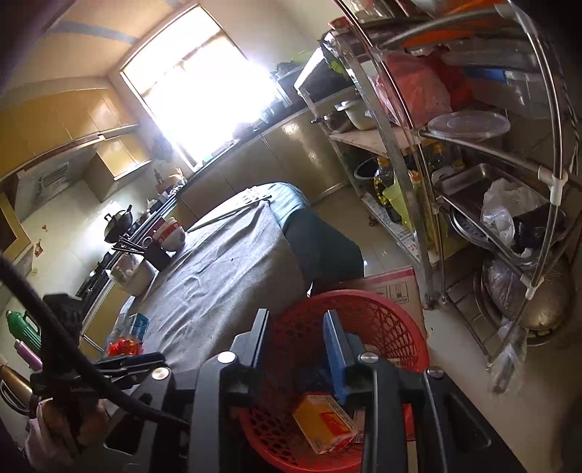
Q1. In three-dimensional space, how far apart are the small packet @ column 138, row 326 and the cardboard box @ column 397, row 287?
Options: 0.598 metres | 1.253 metres | 0.285 metres
A1. 0.598 metres

Q2. Please report the distance between the lens and the basket @ column 397, row 328.
Options: 0.241 metres | 0.113 metres
A2. 0.241 metres

Q3. The surface at column 439, row 112 and the yellow box @ column 324, row 422: which is further from the camera?
Options: the yellow box @ column 324, row 422 | the surface at column 439, row 112
A3. the surface at column 439, row 112

Q4. Give the depth of the cardboard box @ column 397, row 287 relative to the camera.
Options: 0.796 metres | 0.204 metres | 0.103 metres | 0.403 metres
A4. 0.403 metres

Q5. So how far away from us is the surface at column 152, row 103 in this picture?
Options: 2.694 metres | 1.593 metres
A5. 1.593 metres

Q6. How far away from the viewer does the small packet @ column 138, row 326 sit?
Options: 0.437 metres | 0.998 metres | 0.660 metres | 1.510 metres
A6. 0.437 metres

